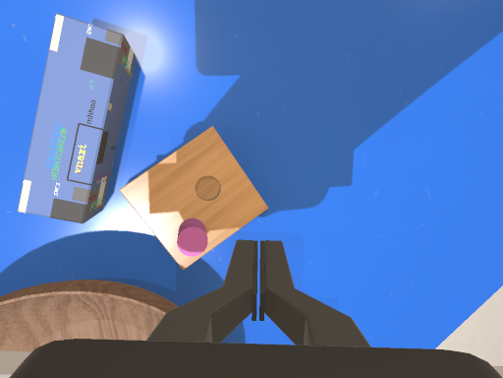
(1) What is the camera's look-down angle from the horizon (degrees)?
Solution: 77
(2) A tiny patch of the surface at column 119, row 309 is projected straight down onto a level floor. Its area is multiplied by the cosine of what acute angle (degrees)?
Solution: 26
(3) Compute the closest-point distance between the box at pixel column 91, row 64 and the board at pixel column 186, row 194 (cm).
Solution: 0.9
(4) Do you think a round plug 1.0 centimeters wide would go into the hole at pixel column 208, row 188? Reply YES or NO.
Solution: YES.
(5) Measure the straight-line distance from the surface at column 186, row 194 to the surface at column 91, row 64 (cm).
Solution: 7.5
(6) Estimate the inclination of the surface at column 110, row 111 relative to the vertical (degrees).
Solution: 1
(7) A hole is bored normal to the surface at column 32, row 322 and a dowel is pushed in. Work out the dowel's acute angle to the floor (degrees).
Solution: 61
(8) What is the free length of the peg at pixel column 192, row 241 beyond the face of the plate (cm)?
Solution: 2.0
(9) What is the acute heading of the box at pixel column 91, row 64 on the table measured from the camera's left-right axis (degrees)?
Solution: 76
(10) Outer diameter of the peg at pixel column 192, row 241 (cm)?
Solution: 1.5
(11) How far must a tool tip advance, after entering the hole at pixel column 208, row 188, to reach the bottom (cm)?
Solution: 0.7
